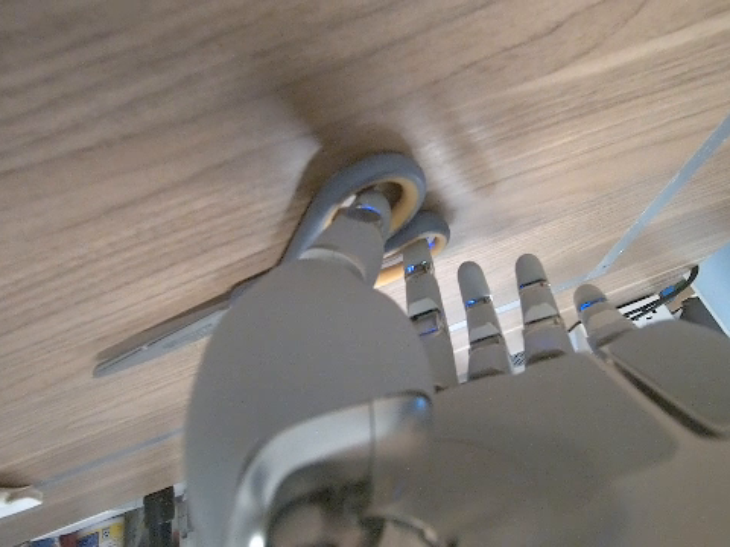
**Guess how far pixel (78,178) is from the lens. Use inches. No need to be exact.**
Approximately 4 in.

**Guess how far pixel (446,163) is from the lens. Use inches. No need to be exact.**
Approximately 6 in.

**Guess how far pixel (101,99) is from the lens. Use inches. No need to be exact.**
Approximately 4 in.

